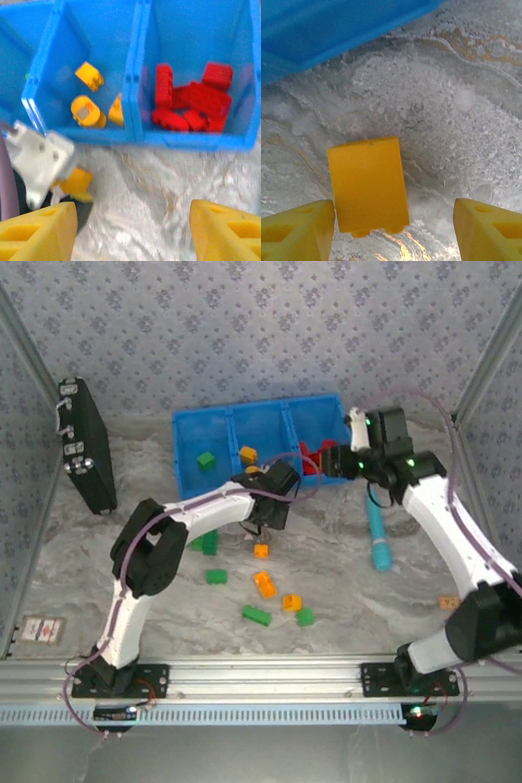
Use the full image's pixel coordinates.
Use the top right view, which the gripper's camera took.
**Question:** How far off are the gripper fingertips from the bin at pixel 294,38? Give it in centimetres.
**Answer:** 7.9 centimetres.

